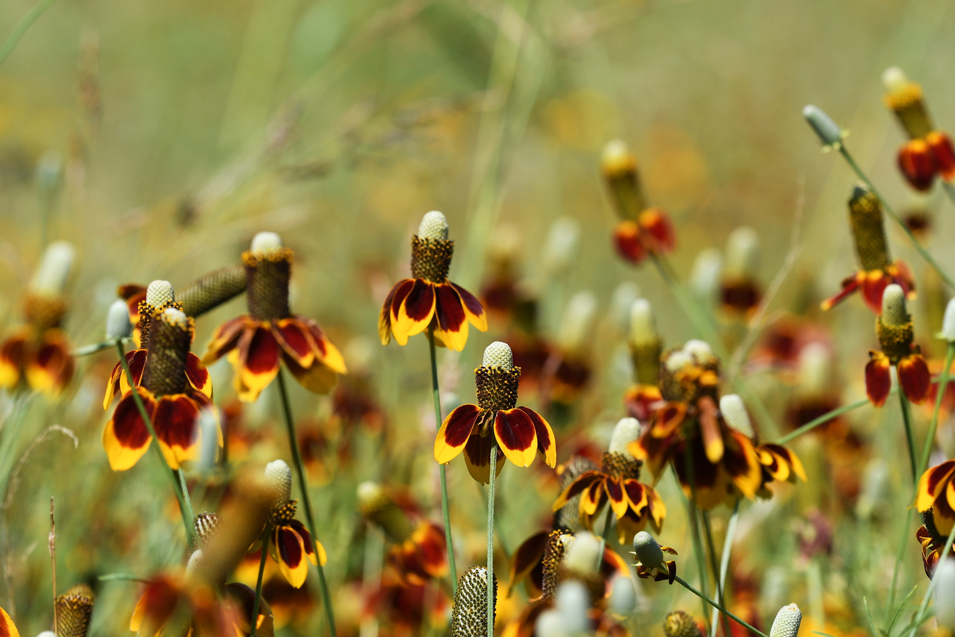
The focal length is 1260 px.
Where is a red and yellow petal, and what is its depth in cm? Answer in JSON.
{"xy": [128, 432], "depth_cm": 33.8}
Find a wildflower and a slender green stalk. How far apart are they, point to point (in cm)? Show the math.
Wildflower: pixel (697, 430), depth ≈ 35.7 cm
Slender green stalk: pixel (441, 470), depth ≈ 36.4 cm
Difference across the image ≈ 7.3 cm
Depth difference = 36.4 - 35.7 = 0.7 cm
Straight-line distance = √(difference across the image² + depth difference²) = √(7.3² + 0.7²) = 7.3 cm
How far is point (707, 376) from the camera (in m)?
0.344
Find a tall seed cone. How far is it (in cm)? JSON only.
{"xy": [213, 290], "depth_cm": 40.1}
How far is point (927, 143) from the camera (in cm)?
50.6
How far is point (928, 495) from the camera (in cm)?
35.5
